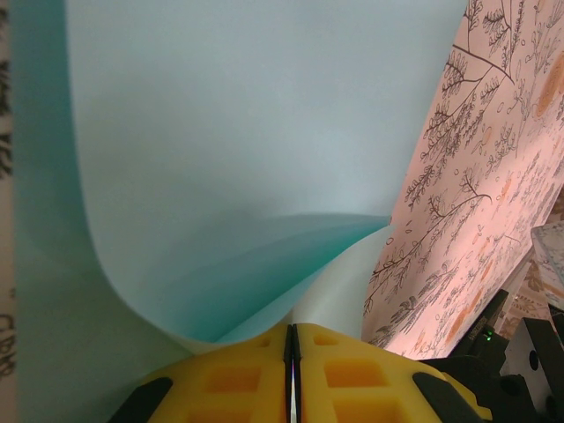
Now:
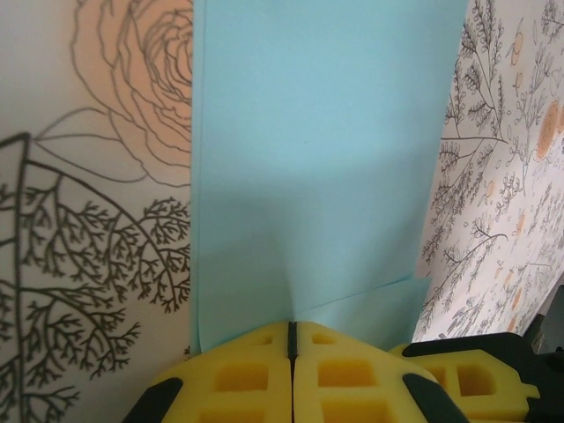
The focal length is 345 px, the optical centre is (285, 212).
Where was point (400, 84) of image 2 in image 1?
out of view
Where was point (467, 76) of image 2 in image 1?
out of view
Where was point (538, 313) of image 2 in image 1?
[501, 288]
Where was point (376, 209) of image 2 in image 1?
[358, 114]
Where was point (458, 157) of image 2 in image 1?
[463, 79]
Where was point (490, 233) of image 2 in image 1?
[477, 190]
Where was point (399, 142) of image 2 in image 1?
[398, 22]
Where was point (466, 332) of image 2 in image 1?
[436, 299]
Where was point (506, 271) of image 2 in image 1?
[483, 239]
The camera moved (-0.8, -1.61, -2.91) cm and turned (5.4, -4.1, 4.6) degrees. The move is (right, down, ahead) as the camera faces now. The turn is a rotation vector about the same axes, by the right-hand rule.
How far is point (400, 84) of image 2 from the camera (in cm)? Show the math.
In image 1: out of view, so can't triangulate
Estimated depth ≈ 10.1 cm
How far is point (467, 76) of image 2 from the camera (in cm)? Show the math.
In image 1: out of view, so can't triangulate
Estimated depth ≈ 12.9 cm
